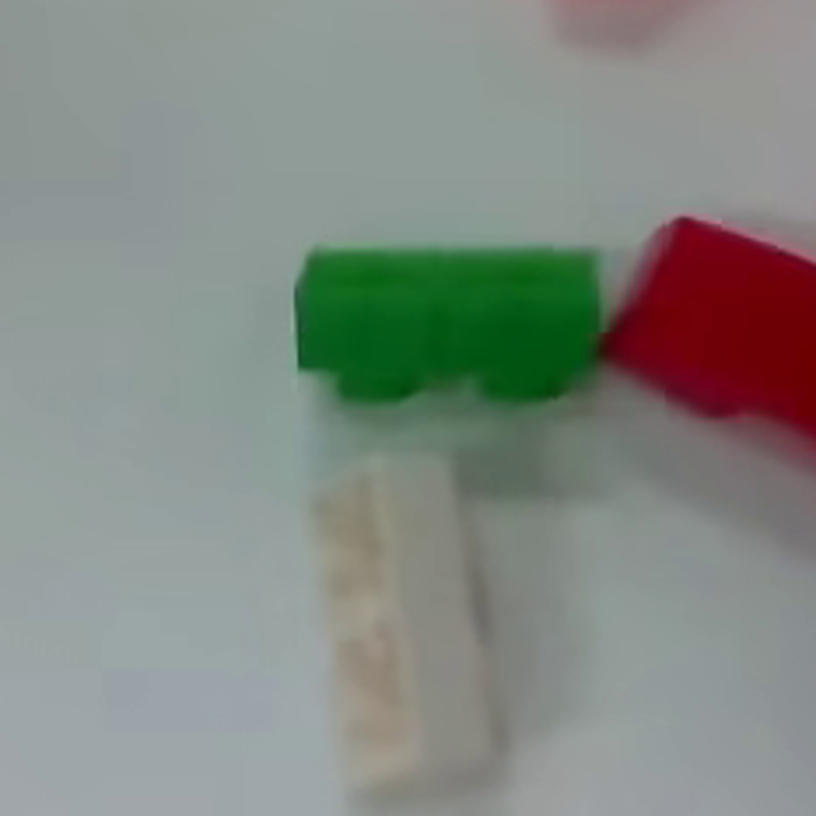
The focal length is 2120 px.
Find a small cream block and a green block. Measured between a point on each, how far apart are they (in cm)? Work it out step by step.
Small cream block: at (411, 670), depth ≈ 20.7 cm
Green block: at (393, 320), depth ≈ 21.6 cm
Difference across the image ≈ 3.5 cm
Depth difference = 21.6 - 20.7 = 0.9 cm
Total distance = √(difference across the image² + depth difference²) = √(3.5² + 0.9²) = 3.6 cm
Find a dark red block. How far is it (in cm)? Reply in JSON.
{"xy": [730, 327], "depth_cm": 21.7}
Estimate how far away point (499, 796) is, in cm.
21.3
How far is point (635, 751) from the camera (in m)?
0.214
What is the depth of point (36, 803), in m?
0.217
